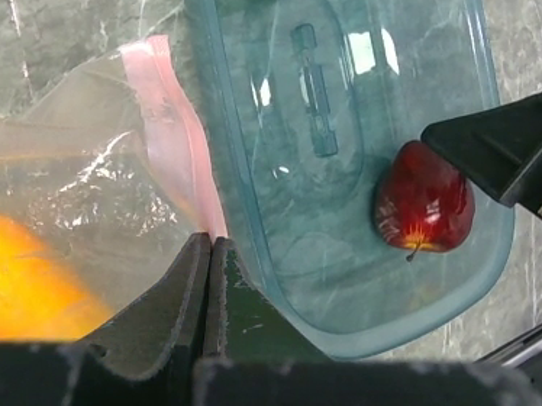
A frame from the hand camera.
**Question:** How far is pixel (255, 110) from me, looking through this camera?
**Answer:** That's 0.422 m.

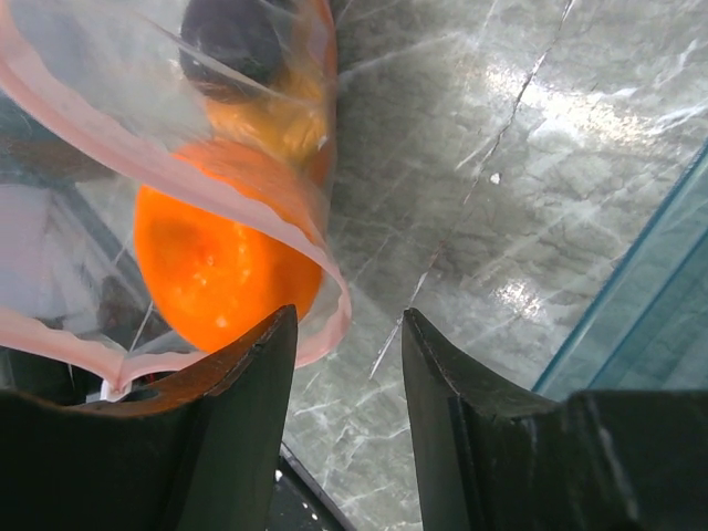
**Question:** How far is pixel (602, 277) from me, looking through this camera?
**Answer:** That's 0.197 m.

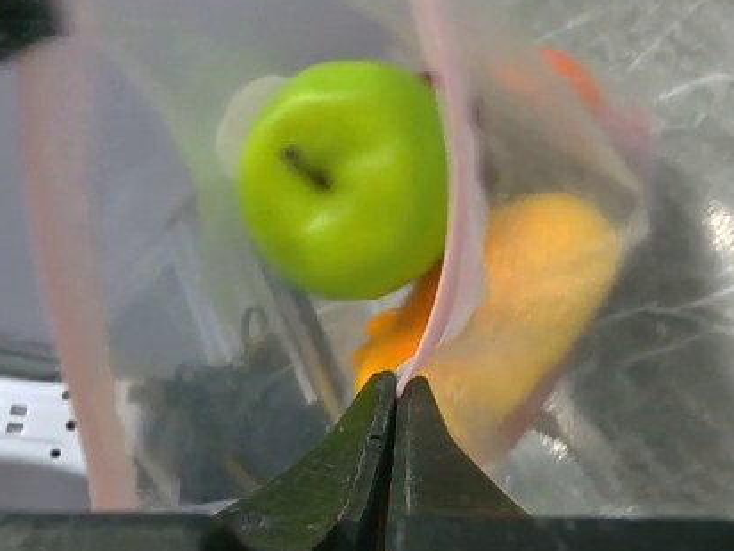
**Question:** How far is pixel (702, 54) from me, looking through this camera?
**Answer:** That's 0.451 m.

